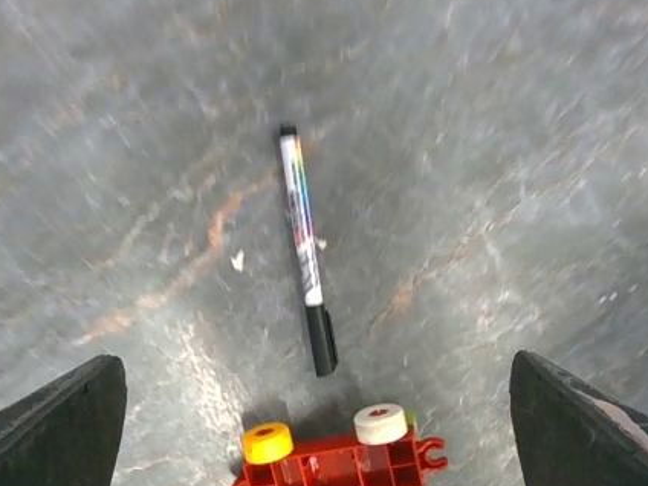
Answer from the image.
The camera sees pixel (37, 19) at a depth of 353 mm.
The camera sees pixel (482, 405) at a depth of 396 mm.
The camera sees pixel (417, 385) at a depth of 390 mm.
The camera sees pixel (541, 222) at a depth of 397 mm.
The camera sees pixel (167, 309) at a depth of 368 mm.
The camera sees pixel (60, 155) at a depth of 357 mm.
